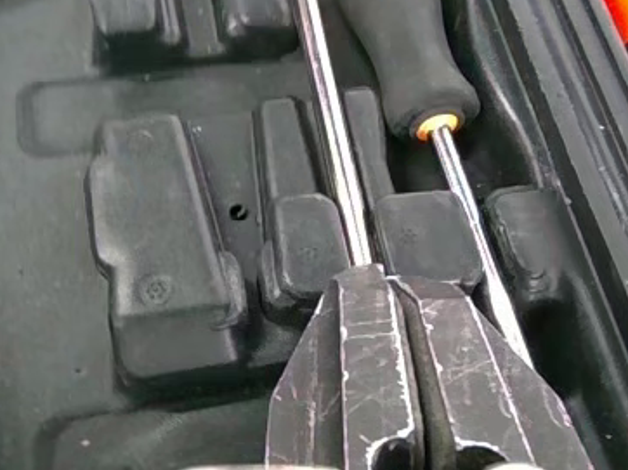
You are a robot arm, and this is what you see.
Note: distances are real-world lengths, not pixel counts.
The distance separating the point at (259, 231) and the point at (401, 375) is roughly 7cm.
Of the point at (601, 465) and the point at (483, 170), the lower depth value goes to the point at (601, 465).
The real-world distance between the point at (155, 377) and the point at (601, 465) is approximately 8cm.
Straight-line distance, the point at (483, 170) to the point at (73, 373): 9cm.
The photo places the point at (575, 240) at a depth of 12cm.
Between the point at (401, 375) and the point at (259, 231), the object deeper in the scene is the point at (259, 231).
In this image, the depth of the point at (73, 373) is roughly 12cm.
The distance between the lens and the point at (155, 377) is 11cm.
